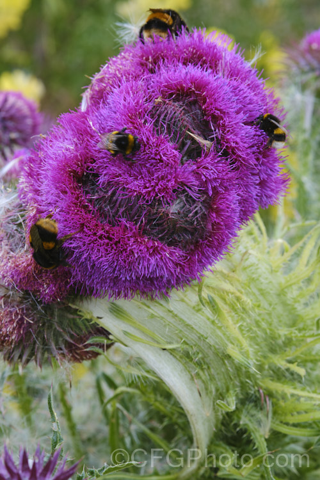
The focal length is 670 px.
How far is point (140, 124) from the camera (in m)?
0.215
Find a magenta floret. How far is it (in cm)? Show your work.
Pixel: (166, 173)
Endpoints: (41, 296), (242, 57)
Size in the image = sqrt((242 - 41)^2 + (296 - 57)^2) = 312 px
Real size ≈ 10.3 cm
Depth = focal length * real size / size in the image = 670 * 10.3 / 312 = 22.1 cm
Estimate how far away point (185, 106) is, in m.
0.225
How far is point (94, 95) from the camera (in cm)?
25.1
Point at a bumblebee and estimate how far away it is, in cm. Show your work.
Pixel: (47, 243)
Endpoints: (41, 218), (52, 268)
Size in the image = sqrt((52 - 41)^2 + (268 - 218)^2) = 51 px
Real size ≈ 1.7 cm
Depth = focal length * real size / size in the image = 670 * 1.7 / 51 = 22.3 cm
